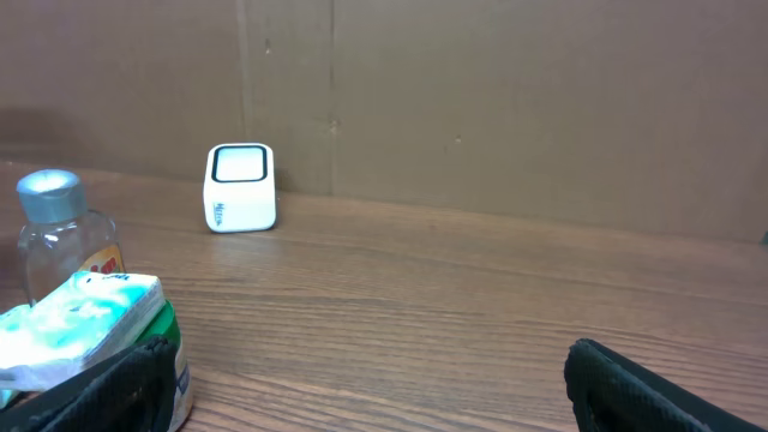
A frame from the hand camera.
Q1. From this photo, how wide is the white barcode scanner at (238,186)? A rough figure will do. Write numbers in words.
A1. three inches

